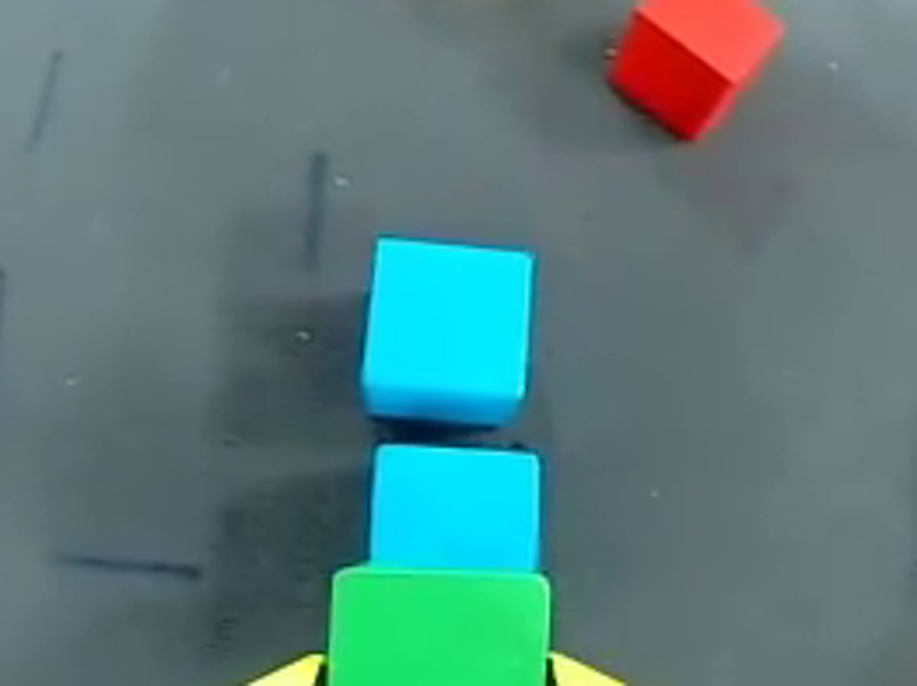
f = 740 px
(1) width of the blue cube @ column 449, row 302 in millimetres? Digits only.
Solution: 30
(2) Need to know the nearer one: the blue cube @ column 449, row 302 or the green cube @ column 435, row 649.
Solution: green cube
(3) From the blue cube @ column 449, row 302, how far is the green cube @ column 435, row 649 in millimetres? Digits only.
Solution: 69
